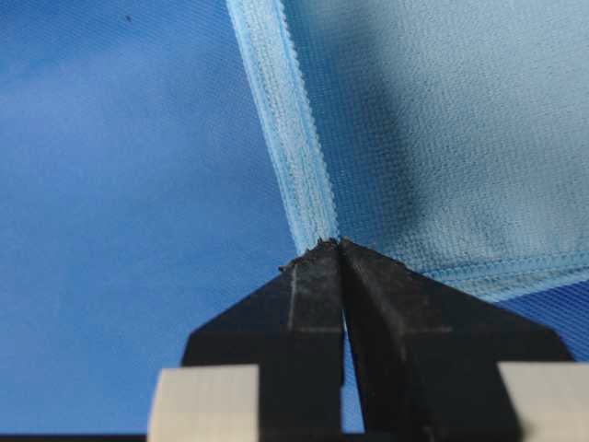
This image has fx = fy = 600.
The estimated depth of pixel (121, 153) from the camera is 213 millimeters.
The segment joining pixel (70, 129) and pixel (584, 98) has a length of 173 millimeters.
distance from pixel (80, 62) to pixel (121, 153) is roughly 36 millimeters
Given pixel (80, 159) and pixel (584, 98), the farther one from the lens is pixel (80, 159).
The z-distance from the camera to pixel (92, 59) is 212 millimeters.
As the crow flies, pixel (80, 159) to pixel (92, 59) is 36 millimeters.
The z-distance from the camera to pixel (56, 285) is 231 millimeters.
